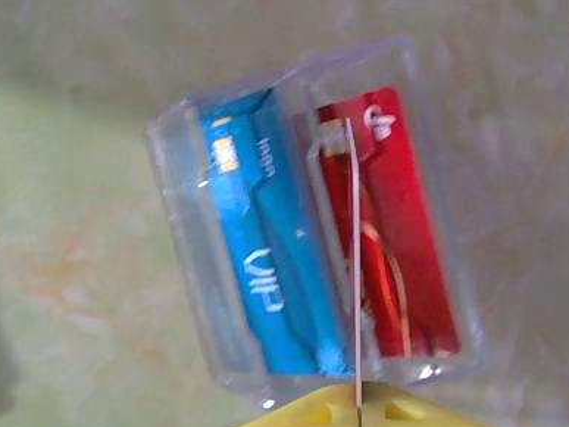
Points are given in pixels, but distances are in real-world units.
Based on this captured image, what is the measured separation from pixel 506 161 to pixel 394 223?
0.292ft

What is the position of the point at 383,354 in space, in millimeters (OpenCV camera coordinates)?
(31, 44, 180)

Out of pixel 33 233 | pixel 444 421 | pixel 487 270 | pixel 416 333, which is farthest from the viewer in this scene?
pixel 487 270

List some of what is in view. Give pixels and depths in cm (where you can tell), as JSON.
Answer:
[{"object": "tray", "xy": [190, 233], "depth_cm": 21.9}, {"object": "card", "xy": [353, 276]}]

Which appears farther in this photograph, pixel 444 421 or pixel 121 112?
pixel 121 112

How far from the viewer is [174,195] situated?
0.218 metres

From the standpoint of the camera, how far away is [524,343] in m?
0.239

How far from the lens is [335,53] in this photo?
0.224 meters

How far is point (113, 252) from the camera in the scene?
8.58 inches

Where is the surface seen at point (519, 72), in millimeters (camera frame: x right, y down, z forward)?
(101, -60, 233)

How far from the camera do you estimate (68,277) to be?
0.217m

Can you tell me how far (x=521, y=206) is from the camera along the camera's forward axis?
236mm

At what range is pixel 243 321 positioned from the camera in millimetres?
210

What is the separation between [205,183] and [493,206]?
4.71 inches

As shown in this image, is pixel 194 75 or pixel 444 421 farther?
pixel 194 75

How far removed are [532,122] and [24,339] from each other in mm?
216

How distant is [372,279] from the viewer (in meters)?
0.178
